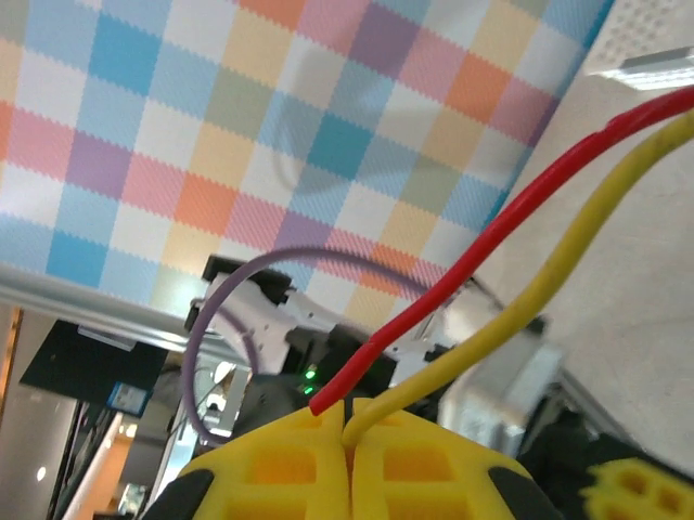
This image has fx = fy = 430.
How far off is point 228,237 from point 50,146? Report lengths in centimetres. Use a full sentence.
Measured in 3D, the distance from point 50,146 to point 228,237 is 30.3 cm.

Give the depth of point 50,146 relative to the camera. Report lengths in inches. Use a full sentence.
The camera sees point 50,146 at a depth of 25.9 in.

